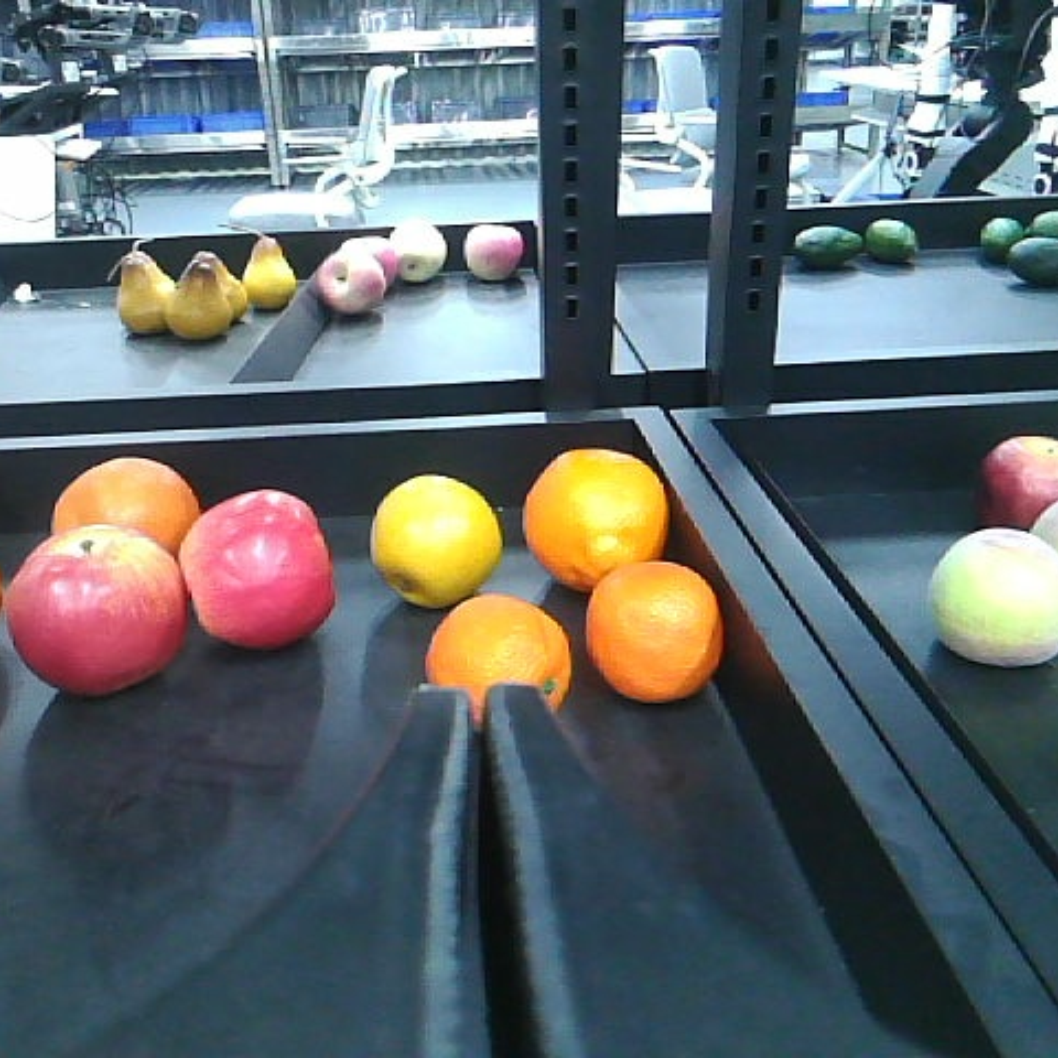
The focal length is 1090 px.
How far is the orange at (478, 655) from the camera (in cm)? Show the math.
Physical size ≈ 7.4 cm
Edges: (426, 655), (571, 655)
Apparent size = 571 - 426 = 145 px
Depth = focal length · physical size / apparent size = 1090 · 7.4 / 145 = 55.6 cm
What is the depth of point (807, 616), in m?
0.543
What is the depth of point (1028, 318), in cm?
126.7
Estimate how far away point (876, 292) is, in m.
1.387
